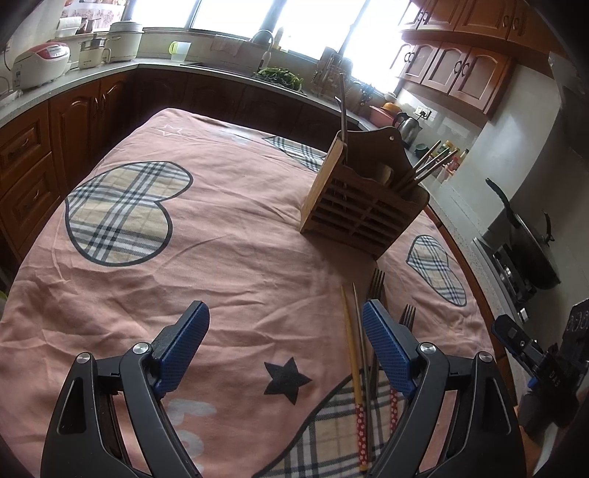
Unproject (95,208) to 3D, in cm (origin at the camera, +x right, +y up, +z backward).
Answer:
(-22.7, 4.0, -20.4)

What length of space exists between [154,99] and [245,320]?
1.44m

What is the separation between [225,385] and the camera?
0.15 m

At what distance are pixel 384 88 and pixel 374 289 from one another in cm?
211.7

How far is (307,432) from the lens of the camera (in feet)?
0.46

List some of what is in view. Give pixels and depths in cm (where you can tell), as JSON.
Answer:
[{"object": "pink cloth", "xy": [221, 239], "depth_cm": 25.2}, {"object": "rice cooker", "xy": [41, 64]}, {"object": "wooden slatted utensil holder", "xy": [363, 210], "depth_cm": 28.8}, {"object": "wok", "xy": [530, 250]}]

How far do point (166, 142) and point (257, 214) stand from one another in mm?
244

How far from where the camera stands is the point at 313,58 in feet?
4.51

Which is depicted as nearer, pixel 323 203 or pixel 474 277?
pixel 323 203

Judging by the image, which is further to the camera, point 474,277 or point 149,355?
point 474,277

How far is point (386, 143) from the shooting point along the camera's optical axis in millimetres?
278

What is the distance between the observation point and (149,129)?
1.211 ft

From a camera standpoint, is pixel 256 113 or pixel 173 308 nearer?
pixel 173 308

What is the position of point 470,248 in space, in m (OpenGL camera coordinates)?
(0.510, -0.019, -0.466)

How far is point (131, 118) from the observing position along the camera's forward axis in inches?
41.27

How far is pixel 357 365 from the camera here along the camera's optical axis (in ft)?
0.66

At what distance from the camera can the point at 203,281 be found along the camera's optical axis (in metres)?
0.21

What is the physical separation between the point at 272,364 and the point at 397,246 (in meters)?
0.34
